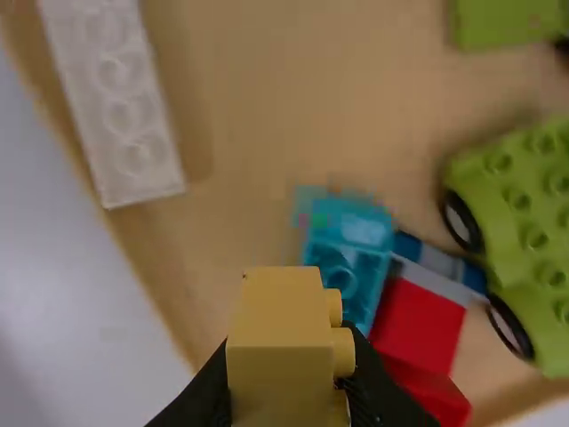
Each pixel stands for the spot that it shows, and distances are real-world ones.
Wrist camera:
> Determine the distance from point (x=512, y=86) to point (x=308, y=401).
6.1 inches
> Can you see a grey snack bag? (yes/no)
no
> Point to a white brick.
(x=116, y=98)
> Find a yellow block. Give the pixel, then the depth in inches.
(x=279, y=328), 2.5 inches
